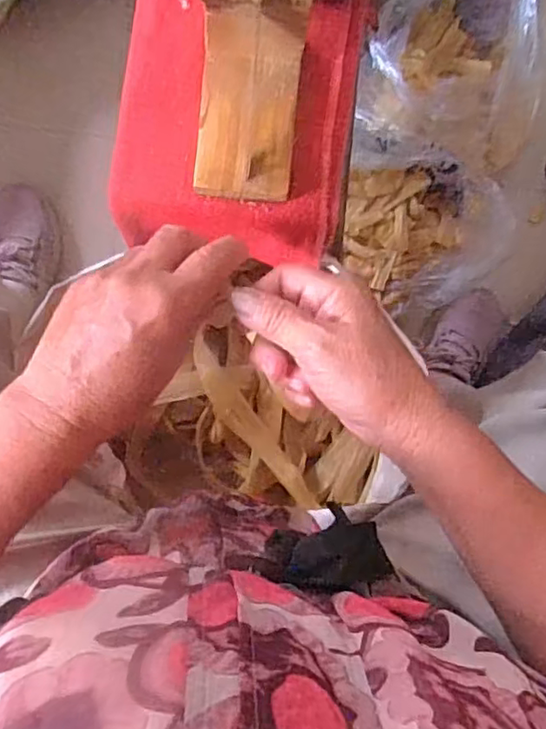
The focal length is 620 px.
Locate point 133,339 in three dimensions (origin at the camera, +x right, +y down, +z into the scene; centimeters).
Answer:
(-6.8, -1.2, 30.3)

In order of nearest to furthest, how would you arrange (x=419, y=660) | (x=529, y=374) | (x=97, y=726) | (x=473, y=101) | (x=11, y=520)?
(x=97, y=726)
(x=419, y=660)
(x=11, y=520)
(x=529, y=374)
(x=473, y=101)

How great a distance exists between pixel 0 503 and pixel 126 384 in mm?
82

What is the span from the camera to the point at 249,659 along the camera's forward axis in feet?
0.75

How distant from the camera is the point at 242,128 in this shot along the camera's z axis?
39.0cm

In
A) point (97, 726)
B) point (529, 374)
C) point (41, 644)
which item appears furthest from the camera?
point (529, 374)

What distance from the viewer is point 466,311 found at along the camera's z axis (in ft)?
2.58

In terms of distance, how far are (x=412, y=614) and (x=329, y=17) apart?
36.5 cm

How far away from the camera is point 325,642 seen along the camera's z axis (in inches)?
9.95

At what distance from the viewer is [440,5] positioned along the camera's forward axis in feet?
2.62

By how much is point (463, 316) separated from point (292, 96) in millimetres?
467

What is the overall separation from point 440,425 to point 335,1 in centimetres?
28.5

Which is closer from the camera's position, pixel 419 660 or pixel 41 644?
pixel 41 644

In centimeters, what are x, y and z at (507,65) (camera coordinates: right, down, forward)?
(27.5, -35.0, 73.8)

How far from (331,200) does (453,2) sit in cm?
54.7

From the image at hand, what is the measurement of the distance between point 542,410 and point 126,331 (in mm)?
294

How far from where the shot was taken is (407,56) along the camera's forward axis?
0.76m

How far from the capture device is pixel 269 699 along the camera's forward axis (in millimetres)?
215

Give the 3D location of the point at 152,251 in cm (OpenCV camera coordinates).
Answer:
(-6.2, -5.8, 32.1)

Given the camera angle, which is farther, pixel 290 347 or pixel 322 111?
pixel 322 111

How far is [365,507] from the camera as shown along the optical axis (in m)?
0.50

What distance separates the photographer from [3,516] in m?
0.30
